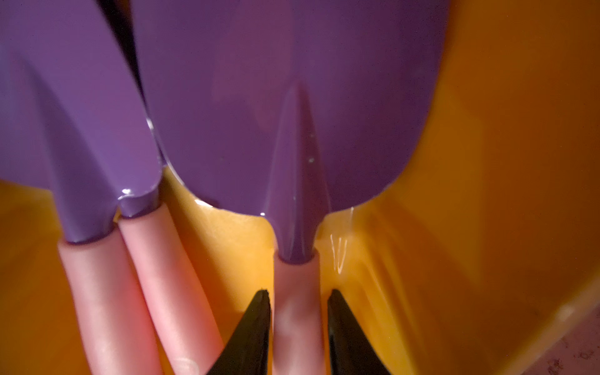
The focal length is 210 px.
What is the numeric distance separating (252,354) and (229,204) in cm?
4.3

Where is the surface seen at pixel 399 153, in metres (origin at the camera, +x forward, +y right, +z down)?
(0.065, 0.032, -0.008)

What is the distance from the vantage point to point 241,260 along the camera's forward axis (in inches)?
4.55

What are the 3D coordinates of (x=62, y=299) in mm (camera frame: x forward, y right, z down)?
(96, -106, 49)

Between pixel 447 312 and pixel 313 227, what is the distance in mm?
42

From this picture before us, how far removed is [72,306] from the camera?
99mm

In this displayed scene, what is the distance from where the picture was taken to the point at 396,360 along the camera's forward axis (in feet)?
0.285

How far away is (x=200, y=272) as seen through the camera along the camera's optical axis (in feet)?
0.386

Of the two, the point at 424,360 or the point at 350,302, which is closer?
the point at 424,360

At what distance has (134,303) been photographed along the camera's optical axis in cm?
9.2

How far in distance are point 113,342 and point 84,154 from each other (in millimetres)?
78

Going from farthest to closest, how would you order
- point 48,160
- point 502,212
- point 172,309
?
point 172,309
point 48,160
point 502,212

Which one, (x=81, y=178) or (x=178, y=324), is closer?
(x=81, y=178)

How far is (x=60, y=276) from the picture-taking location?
95mm

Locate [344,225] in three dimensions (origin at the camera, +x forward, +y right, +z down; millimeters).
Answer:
(108, 25, 20)

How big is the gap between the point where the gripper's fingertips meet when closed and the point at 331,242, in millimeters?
33

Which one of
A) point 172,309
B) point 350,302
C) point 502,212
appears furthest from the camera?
point 350,302

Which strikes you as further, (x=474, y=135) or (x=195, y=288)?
(x=195, y=288)

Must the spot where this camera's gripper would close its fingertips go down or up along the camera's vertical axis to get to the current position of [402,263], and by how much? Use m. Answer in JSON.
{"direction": "up", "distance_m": 0.023}

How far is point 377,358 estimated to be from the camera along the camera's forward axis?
0.060 meters

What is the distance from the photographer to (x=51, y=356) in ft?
0.300

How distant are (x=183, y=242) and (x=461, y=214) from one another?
114 mm

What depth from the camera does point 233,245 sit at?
11.0 centimetres

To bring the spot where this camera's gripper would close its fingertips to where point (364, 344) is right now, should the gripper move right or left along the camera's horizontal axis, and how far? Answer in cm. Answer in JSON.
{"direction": "right", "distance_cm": 2.0}

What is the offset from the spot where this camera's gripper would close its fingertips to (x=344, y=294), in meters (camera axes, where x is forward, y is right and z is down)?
(0.036, 0.029, 0.014)

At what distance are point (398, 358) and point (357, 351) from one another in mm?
39
